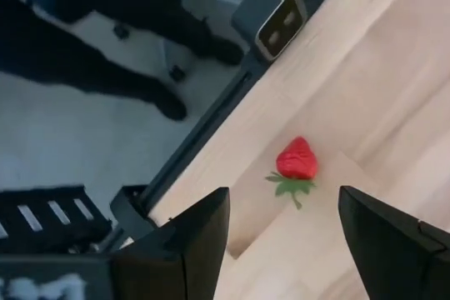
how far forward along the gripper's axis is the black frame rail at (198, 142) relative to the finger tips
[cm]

14.3 centimetres

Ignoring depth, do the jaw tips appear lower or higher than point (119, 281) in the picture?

Higher

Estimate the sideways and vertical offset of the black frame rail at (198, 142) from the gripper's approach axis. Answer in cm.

Left 6.6 centimetres / down 2.5 centimetres

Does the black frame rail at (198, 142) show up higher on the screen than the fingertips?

Yes

